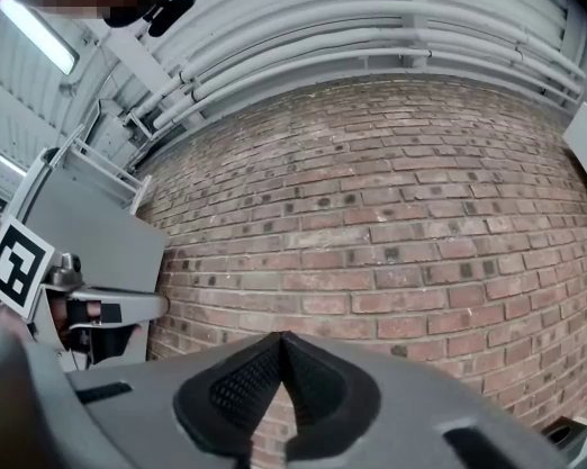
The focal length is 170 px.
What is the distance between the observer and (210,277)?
1.766 ft

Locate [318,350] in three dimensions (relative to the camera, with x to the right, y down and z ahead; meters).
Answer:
(0.014, 0.060, 0.077)

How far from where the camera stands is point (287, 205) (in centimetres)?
56.1

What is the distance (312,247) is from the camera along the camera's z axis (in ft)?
1.559

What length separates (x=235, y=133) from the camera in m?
0.918

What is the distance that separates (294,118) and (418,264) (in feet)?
2.741

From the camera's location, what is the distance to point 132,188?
0.870 m

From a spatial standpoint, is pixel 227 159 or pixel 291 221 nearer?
pixel 291 221

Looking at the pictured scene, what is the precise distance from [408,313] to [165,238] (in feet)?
2.801

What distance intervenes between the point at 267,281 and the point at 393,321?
342 mm

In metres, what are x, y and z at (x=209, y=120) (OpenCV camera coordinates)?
(-0.686, -0.973, 1.214)

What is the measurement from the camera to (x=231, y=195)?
67.7cm

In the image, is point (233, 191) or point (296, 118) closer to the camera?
point (233, 191)

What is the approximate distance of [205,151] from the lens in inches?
37.64

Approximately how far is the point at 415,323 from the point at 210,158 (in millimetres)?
1143

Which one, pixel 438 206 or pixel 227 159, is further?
pixel 227 159

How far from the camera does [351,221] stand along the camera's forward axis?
47.0 cm

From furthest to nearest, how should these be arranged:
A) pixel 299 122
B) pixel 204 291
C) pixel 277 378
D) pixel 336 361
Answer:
pixel 299 122 > pixel 204 291 > pixel 277 378 > pixel 336 361

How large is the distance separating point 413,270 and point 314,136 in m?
0.617

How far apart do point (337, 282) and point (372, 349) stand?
0.589ft

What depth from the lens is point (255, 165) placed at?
0.706 m

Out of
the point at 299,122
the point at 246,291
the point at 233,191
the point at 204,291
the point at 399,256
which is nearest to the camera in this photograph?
the point at 399,256

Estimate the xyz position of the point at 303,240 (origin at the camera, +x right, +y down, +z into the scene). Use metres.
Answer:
(0.028, 0.016, 0.490)
